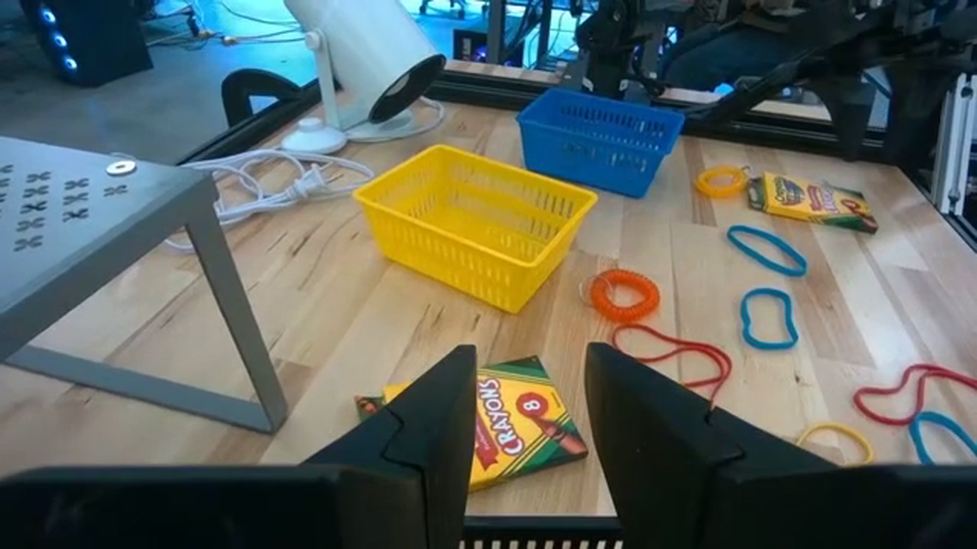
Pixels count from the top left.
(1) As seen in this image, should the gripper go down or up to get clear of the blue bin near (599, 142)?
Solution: down
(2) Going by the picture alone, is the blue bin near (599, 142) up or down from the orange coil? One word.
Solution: up
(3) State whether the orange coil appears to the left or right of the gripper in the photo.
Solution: right
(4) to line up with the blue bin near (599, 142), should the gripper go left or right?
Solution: right
